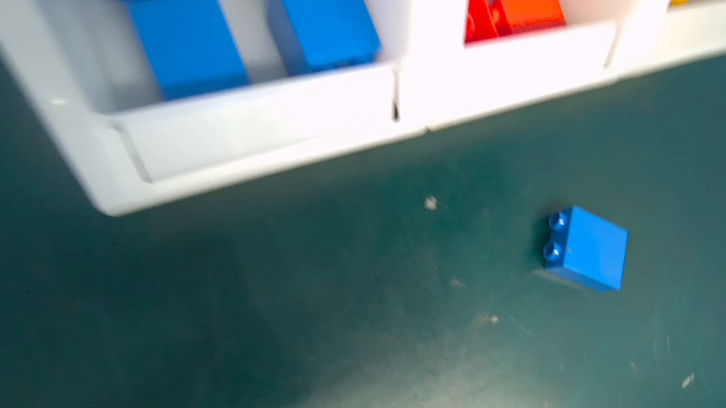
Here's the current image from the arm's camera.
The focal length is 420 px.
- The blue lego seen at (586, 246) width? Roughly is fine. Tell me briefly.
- Approximately 0.04 m.
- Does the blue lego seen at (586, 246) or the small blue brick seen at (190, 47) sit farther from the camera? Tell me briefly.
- The blue lego, I'd say.
